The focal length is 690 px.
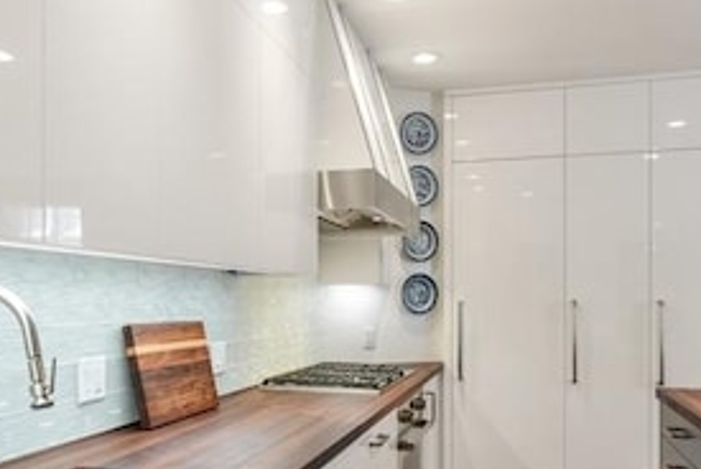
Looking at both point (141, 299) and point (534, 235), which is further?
point (534, 235)

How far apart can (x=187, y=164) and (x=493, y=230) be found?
2749mm

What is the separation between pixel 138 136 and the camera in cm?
142

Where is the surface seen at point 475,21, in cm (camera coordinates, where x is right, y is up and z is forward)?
(56, 95, 325)

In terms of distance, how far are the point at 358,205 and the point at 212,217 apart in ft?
3.12

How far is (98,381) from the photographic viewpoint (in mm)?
1666

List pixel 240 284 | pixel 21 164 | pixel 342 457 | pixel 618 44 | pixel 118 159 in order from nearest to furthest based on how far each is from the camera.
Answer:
pixel 21 164
pixel 118 159
pixel 342 457
pixel 240 284
pixel 618 44

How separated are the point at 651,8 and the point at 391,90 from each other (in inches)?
61.5

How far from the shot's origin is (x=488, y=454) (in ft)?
13.1

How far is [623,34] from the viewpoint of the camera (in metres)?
3.41

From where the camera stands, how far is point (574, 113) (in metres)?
4.04

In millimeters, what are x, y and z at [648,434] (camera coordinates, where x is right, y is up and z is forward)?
(1640, -1121, 3776)

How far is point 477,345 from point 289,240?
2069 mm

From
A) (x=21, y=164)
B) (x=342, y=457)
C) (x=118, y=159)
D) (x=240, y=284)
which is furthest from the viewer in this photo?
(x=240, y=284)

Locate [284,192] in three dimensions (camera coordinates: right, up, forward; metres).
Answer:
(-0.23, 0.13, 2.29)

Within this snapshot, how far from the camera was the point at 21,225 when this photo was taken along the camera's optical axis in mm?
1072

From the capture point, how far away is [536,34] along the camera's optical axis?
3396mm

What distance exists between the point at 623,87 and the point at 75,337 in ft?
11.2

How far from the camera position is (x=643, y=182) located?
3.91m

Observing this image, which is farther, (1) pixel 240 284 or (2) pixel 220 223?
(1) pixel 240 284

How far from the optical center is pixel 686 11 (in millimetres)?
3168

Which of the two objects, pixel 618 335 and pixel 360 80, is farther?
pixel 618 335

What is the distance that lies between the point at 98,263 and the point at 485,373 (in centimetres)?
282
